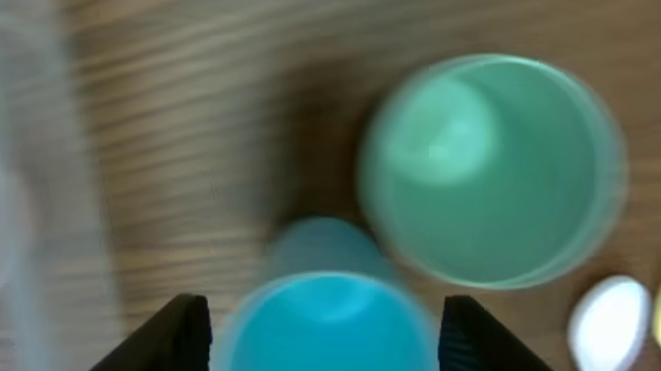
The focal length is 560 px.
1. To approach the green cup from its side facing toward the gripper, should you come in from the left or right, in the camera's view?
left
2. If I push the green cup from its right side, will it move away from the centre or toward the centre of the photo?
toward the centre
